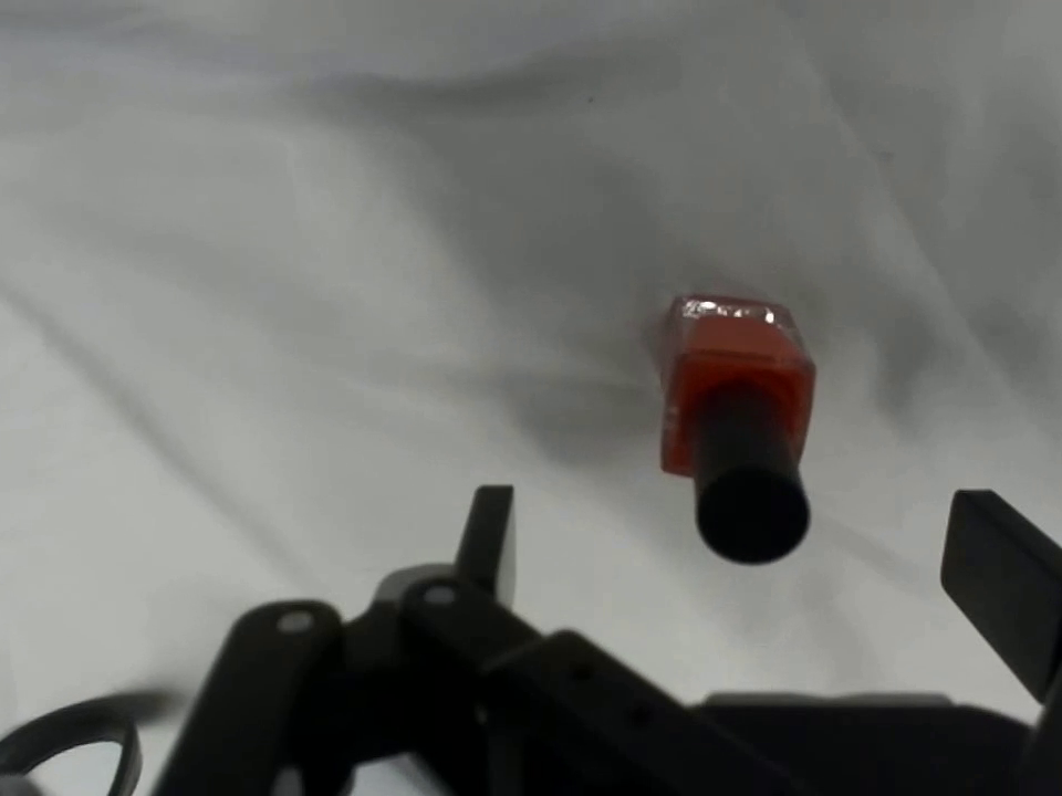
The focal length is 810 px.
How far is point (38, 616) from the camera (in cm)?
25.1
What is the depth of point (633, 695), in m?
0.088
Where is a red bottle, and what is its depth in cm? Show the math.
Location: (736, 363)
Endpoints: (663, 426), (806, 432)
Apparent span = √((806 − 663)² + (432 − 426)²) = 143 px
Actual span ≈ 2.7 cm
Depth = focal length × actual span ÷ apparent span = 810 × 2.7 ÷ 143 = 15.3 cm
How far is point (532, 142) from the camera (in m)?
0.181
